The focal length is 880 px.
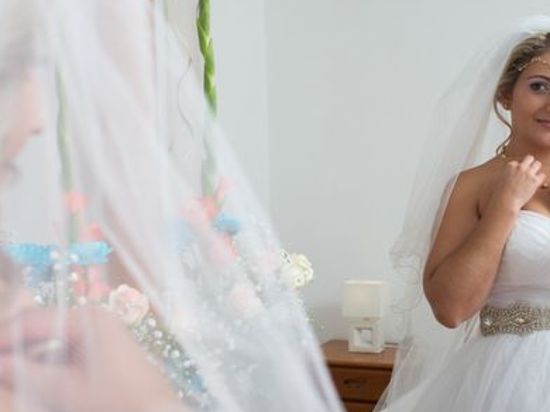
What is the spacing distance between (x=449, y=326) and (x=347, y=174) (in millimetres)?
1098

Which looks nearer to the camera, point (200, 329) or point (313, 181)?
point (200, 329)

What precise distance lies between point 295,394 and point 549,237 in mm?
800

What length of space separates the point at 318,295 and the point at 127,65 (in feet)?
6.80

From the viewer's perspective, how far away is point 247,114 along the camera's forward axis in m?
2.46

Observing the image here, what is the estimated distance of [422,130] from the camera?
7.31 feet

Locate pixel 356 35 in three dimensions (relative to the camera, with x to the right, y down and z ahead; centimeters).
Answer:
(21, -43, 221)

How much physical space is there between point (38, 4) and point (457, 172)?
1.05 meters

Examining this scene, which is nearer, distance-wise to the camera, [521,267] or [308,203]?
[521,267]

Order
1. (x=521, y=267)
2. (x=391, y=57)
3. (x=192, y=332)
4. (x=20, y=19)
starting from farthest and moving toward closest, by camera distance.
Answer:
(x=391, y=57) → (x=521, y=267) → (x=192, y=332) → (x=20, y=19)

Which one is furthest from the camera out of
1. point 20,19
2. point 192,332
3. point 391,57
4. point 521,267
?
point 391,57

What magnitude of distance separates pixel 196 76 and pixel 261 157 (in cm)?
115

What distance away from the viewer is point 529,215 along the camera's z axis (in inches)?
53.9

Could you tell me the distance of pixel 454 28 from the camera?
220 cm

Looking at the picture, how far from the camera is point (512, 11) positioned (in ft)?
6.91

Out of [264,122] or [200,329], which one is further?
[264,122]

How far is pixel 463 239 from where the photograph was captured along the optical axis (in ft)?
4.60

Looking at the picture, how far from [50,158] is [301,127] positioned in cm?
183

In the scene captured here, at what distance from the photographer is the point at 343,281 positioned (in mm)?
2546

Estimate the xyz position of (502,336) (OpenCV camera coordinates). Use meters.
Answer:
(0.35, 0.20, 1.36)

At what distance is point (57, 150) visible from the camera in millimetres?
607

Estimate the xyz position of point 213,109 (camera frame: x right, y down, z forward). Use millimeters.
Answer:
(-81, -128, 1159)

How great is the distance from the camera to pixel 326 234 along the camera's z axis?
2501 millimetres
